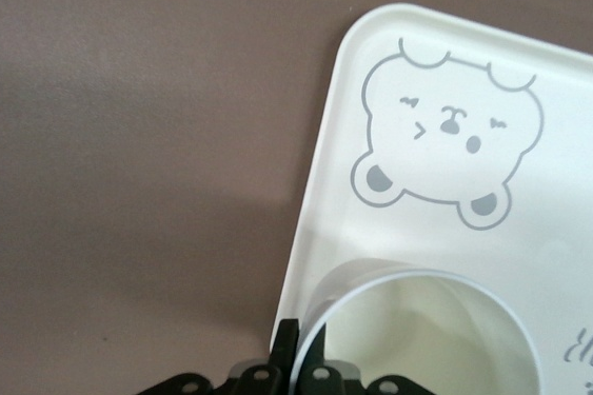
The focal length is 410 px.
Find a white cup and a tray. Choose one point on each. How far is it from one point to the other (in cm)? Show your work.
White cup: pixel (422, 324), depth ≈ 18.9 cm
Tray: pixel (486, 154), depth ≈ 22.7 cm
Gap across the image ≈ 9.5 cm
Depth gap = 22.7 - 18.9 = 3.8 cm
Distance = sqrt(gap across the image^2 + depth gap^2) = sqrt(9.5^2 + 3.8^2) = 10.2 cm
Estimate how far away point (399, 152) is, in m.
0.224
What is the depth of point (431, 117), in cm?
22.2
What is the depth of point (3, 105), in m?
0.212
